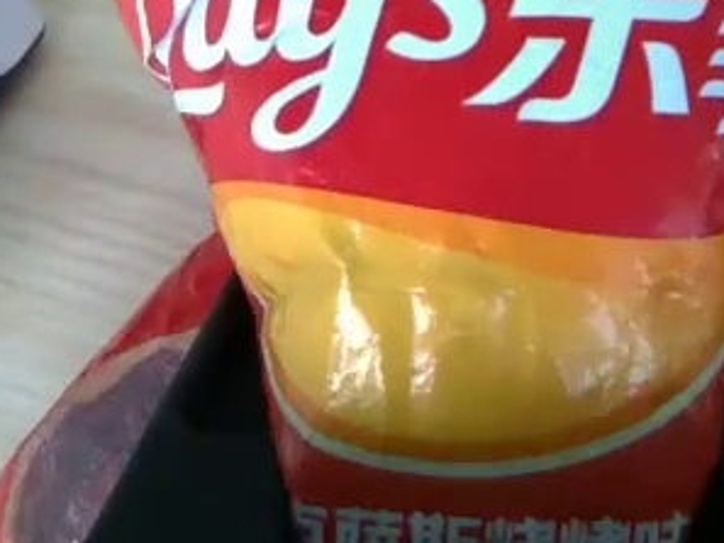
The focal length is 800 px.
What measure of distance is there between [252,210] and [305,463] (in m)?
0.023

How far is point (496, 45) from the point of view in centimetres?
6.3

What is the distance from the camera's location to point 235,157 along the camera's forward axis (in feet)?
0.239

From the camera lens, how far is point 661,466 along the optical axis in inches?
2.78

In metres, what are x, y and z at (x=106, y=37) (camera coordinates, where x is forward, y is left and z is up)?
(0.238, 0.075, 0.069)

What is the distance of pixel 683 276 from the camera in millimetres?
67

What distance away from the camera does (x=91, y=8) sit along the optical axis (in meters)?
0.243

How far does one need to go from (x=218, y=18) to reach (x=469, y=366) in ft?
0.123

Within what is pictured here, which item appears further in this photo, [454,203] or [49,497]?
[49,497]

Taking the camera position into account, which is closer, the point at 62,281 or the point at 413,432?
the point at 413,432

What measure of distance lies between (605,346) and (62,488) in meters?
0.091

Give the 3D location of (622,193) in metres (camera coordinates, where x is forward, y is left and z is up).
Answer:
(0.065, -0.022, 0.006)

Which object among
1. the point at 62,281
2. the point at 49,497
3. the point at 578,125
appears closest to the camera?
the point at 578,125

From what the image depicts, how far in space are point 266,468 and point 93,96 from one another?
17.8 centimetres

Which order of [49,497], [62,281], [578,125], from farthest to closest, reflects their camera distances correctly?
1. [62,281]
2. [49,497]
3. [578,125]

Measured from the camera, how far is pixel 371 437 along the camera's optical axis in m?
0.070

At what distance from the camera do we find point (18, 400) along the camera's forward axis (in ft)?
0.632

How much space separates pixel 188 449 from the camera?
0.265ft

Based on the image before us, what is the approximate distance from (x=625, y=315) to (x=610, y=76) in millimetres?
20

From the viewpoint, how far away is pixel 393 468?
0.232 ft

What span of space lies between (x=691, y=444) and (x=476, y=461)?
20 millimetres

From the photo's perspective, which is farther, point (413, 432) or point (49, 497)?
point (49, 497)

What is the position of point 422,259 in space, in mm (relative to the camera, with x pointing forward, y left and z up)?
(67, -5, 1)
